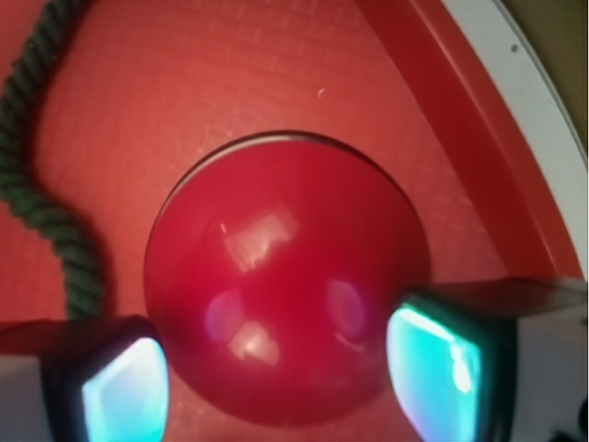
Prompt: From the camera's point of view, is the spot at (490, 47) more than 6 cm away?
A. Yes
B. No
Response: A

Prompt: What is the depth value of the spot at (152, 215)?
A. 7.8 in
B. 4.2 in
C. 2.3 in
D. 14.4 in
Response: B

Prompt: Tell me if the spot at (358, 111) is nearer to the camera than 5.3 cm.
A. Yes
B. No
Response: B

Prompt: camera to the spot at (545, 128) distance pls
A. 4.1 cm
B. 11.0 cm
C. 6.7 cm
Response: B

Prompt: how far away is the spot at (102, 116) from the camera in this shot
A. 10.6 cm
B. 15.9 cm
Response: A

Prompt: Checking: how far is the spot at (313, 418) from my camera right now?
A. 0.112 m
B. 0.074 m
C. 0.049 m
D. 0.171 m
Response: B

